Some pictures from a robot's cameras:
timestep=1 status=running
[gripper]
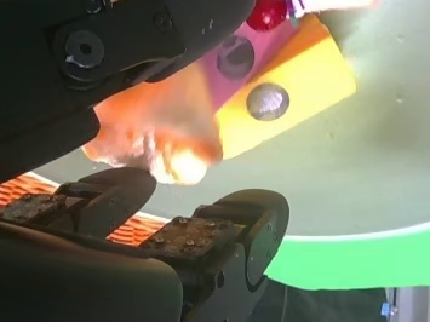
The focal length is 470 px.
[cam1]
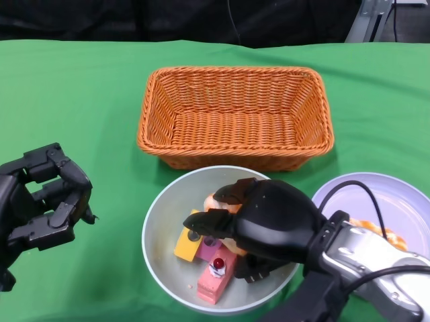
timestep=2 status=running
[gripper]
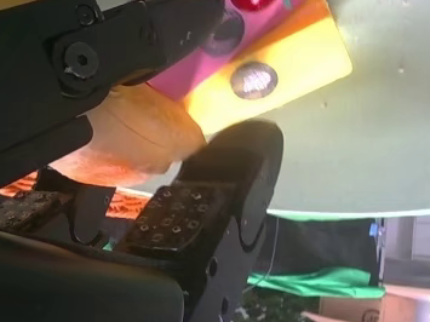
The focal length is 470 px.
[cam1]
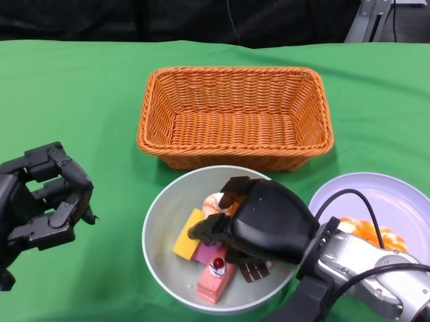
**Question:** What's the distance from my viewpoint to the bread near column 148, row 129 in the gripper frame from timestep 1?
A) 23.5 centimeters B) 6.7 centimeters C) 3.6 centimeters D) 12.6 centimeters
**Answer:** D

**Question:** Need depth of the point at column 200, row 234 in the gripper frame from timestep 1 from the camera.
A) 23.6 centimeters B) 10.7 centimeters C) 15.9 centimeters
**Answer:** B

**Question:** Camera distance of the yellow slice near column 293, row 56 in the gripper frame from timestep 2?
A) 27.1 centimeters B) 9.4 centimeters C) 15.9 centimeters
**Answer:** C

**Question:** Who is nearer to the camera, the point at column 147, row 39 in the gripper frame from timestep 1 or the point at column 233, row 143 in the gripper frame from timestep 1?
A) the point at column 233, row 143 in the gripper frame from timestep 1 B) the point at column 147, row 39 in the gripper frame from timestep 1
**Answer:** B

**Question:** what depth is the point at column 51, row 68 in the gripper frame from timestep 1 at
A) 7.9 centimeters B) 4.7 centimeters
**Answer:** A

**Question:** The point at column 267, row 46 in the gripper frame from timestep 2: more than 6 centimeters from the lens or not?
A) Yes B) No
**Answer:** A

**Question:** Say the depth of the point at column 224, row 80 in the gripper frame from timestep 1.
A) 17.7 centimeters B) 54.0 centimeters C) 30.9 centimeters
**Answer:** A

